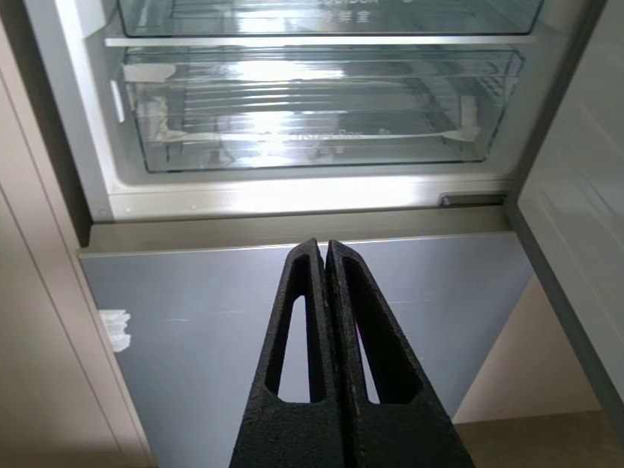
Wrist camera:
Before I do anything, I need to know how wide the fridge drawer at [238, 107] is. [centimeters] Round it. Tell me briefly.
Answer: Side to side, the width of the fridge drawer at [238, 107] is about 14 centimeters.
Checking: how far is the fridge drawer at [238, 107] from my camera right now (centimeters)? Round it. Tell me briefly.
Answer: The estimated depth of the fridge drawer at [238, 107] from the camera is 57 centimeters.
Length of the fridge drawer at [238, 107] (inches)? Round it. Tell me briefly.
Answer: The maximum extent of the fridge drawer at [238, 107] is roughly 17 inches.
